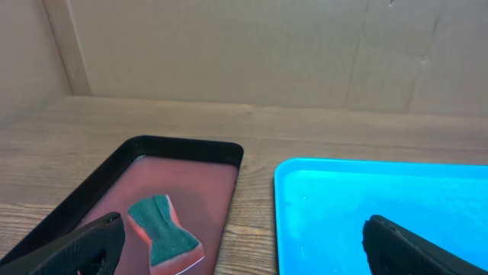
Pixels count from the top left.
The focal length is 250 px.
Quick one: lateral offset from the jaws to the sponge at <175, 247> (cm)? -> Roughly 6.6 cm left.
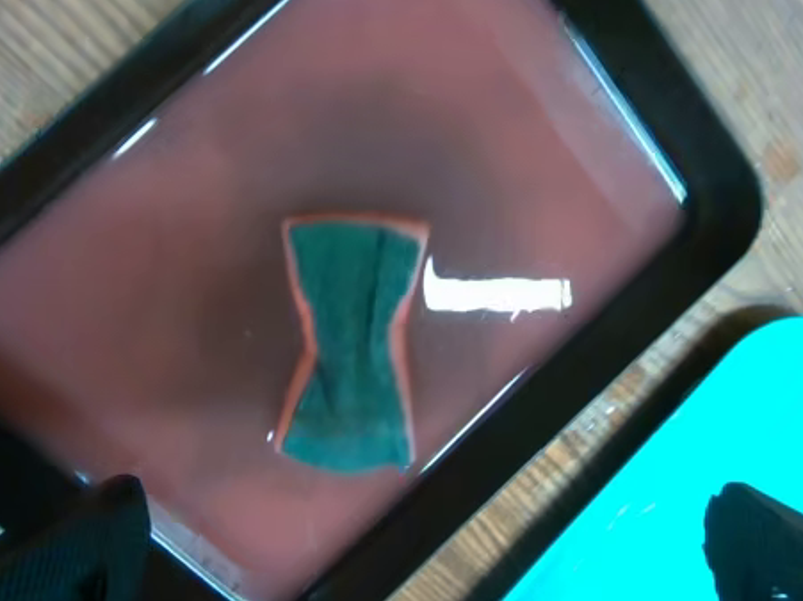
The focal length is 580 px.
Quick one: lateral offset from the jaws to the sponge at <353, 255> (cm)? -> Roughly 2.5 cm left.
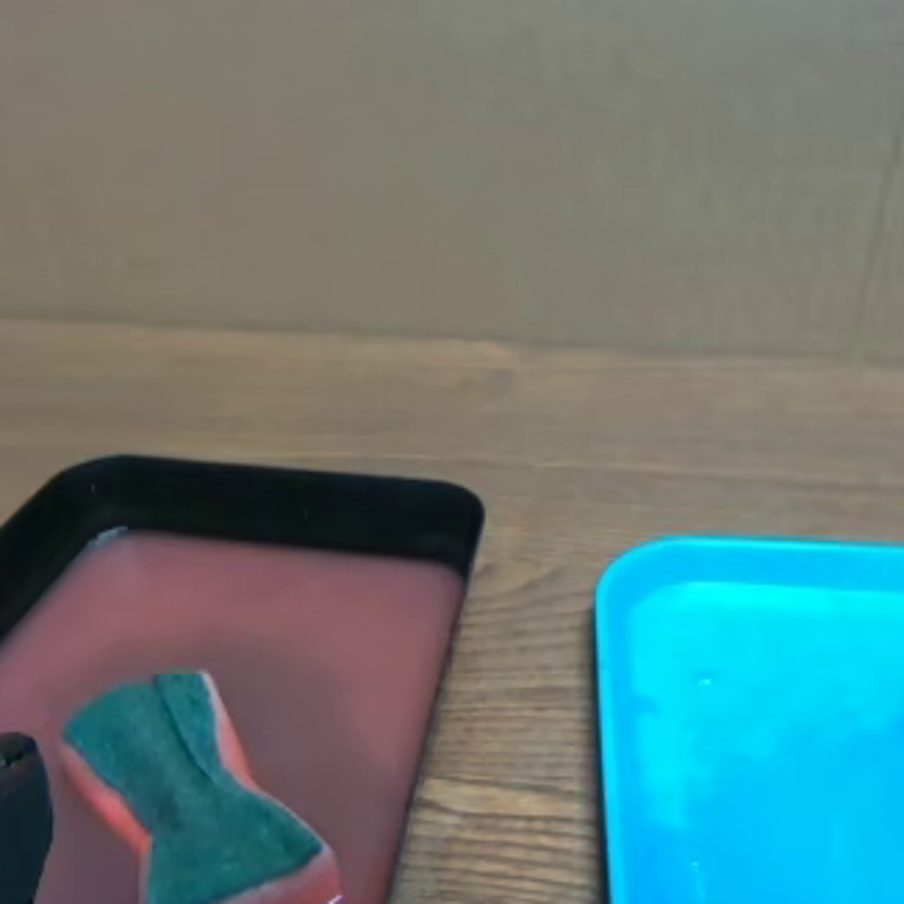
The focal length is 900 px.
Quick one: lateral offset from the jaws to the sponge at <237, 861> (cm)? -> Roughly 6.6 cm left.
